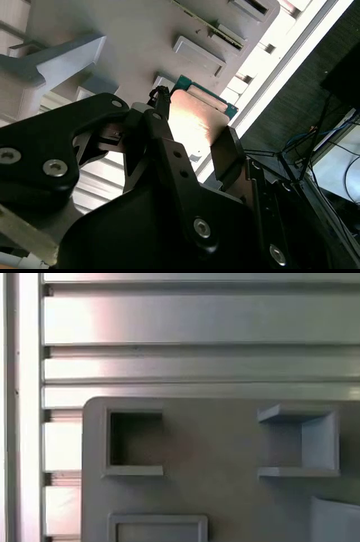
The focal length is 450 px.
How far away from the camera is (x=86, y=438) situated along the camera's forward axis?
0.27m

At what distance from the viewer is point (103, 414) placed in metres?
0.23

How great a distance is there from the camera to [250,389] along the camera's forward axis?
0.29m

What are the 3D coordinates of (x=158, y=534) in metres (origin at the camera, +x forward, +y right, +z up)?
(0.254, -0.013, -0.075)

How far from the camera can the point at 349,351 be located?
296 millimetres

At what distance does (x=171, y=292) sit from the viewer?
291 mm

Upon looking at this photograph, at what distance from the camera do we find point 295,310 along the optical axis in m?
0.30

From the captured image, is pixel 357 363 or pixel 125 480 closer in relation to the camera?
pixel 125 480

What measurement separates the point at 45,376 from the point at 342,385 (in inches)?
7.39

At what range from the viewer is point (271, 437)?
0.28 metres

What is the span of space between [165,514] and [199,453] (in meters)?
0.04

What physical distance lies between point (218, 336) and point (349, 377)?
0.09 metres

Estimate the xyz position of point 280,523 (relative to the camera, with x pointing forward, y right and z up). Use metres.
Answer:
(0.270, 0.061, -0.071)

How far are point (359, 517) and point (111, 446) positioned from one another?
0.428 ft

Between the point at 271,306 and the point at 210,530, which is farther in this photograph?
the point at 271,306

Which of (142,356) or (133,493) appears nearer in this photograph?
(133,493)

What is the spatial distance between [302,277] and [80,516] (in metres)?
0.20

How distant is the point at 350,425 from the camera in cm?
28.2

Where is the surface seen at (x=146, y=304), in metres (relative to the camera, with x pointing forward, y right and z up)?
(0.287, -0.021, 0.064)

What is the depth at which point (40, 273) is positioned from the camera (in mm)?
283

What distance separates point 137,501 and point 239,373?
0.10 meters
